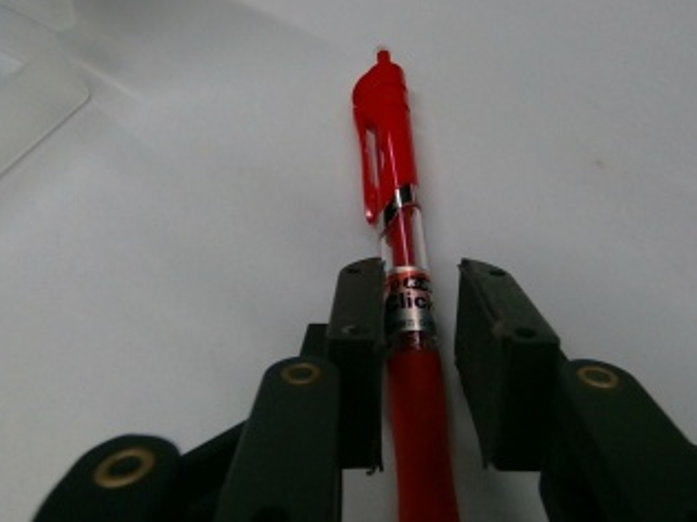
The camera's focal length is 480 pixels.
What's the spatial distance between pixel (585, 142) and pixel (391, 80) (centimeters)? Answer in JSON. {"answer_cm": 6.0}
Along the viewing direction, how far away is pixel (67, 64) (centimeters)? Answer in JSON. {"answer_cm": 15.8}
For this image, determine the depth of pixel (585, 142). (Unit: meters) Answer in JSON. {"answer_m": 0.138}
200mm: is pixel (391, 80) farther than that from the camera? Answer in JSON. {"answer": false}
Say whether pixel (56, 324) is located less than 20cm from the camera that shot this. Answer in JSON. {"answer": true}
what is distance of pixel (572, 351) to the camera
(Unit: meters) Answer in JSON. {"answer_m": 0.112}
